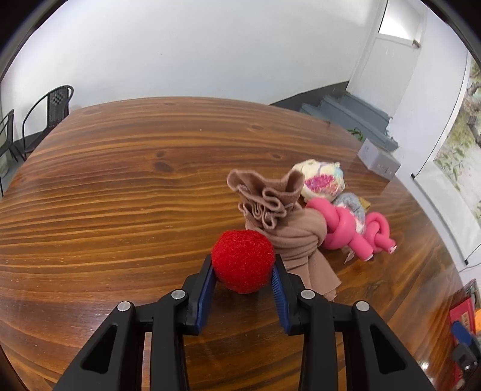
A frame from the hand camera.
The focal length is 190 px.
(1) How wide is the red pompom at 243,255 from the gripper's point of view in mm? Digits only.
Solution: 37
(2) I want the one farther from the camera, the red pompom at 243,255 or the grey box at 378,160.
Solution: grey box
